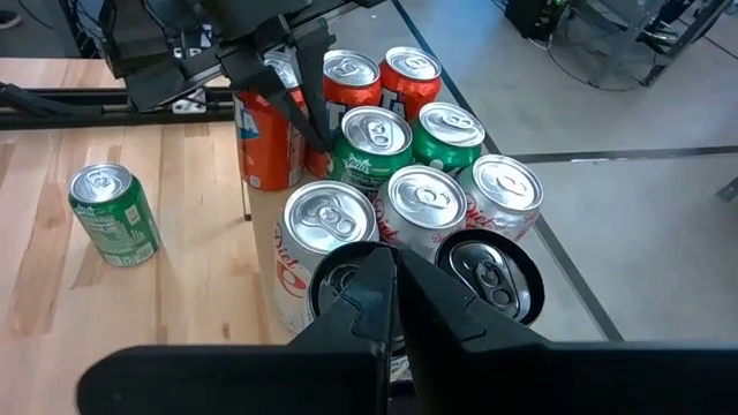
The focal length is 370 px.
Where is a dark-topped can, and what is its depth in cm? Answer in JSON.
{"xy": [480, 257], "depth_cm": 18.2}
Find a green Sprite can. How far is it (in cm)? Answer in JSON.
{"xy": [446, 128], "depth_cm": 29.8}
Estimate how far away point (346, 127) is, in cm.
27.6
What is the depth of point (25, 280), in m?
0.42
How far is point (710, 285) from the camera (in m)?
1.74
